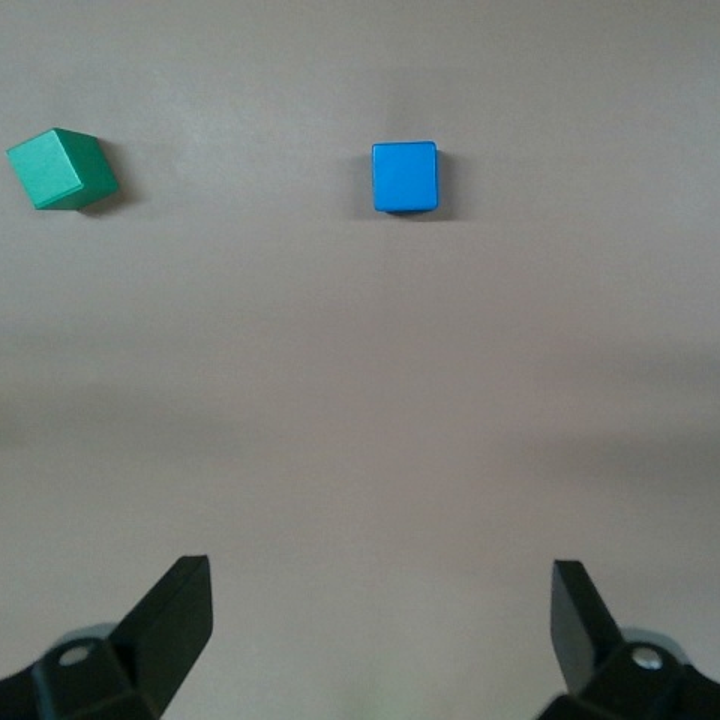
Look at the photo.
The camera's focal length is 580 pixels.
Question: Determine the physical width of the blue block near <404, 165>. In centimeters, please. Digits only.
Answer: 4.8

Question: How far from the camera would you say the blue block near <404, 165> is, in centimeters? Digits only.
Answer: 43.7

